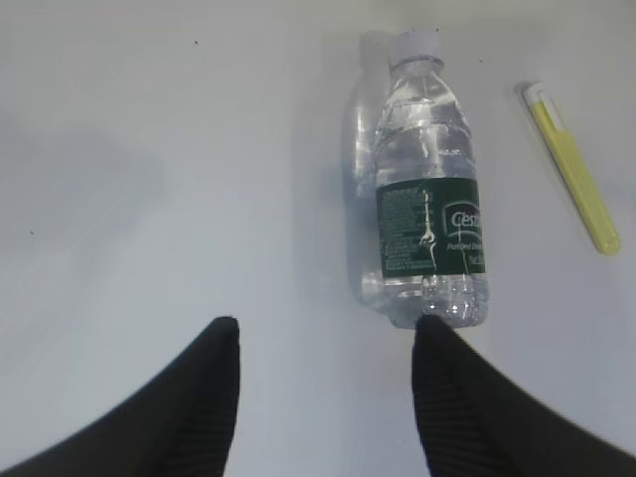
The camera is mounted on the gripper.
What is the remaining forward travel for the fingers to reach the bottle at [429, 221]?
about 14.8 cm
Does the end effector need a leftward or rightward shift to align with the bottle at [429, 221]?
right
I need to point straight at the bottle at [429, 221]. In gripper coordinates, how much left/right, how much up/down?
right by 5.8 cm, then down by 2.2 cm
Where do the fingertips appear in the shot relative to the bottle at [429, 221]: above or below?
below
